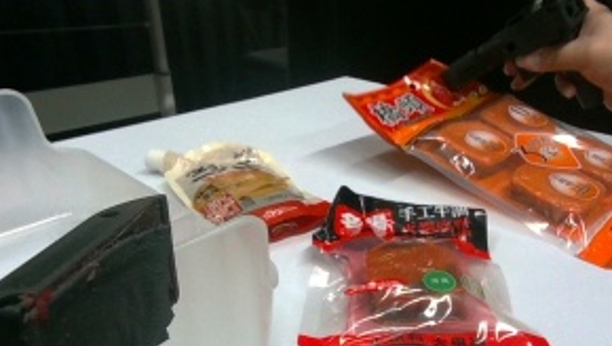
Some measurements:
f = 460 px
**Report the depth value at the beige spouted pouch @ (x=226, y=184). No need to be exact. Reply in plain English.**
0.35 metres.

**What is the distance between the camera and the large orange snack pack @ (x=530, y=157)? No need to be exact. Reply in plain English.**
The camera is 0.38 metres from the large orange snack pack @ (x=530, y=157).

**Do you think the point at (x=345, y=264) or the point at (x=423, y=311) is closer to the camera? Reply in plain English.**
Pretty sure it's the point at (x=423, y=311).

